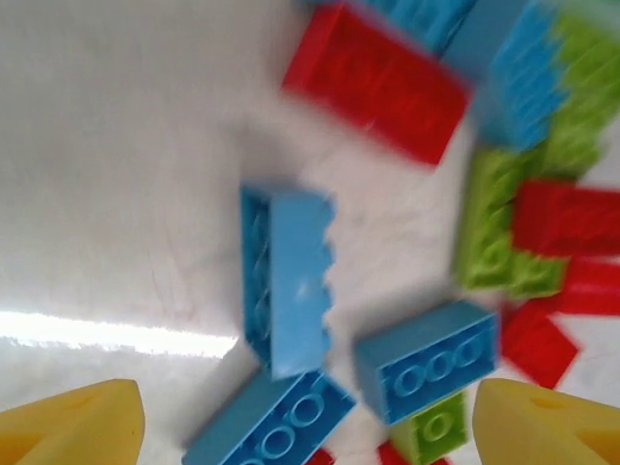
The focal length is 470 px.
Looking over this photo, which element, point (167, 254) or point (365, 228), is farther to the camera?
point (365, 228)

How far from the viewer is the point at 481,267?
21.9cm

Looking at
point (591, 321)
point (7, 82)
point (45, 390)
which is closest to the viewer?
point (7, 82)

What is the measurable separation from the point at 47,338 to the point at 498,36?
0.182m

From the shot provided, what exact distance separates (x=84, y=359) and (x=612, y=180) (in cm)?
27.9

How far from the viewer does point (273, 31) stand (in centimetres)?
16.2

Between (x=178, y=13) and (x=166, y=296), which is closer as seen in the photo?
(x=178, y=13)

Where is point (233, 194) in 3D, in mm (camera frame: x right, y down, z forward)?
(-28, -14, 170)

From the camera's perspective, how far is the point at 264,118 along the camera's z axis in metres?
0.168

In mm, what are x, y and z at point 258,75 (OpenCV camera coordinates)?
(-18, -55, 163)

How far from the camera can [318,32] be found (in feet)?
0.495

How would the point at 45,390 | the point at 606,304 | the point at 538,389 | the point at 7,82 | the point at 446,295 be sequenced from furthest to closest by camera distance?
1. the point at 606,304
2. the point at 446,295
3. the point at 45,390
4. the point at 7,82
5. the point at 538,389

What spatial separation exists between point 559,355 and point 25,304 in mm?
244

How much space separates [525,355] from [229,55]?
194 millimetres

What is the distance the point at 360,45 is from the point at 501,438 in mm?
123

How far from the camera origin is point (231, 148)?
0.544 feet

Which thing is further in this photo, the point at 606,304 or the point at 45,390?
the point at 606,304

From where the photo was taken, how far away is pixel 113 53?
0.468 ft

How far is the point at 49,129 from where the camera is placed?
140 millimetres

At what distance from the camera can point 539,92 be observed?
0.613ft

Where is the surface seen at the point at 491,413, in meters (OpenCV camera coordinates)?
(0.034, 0.033, 0.086)

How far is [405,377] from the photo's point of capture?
0.675 ft

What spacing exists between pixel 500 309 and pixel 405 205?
87 mm
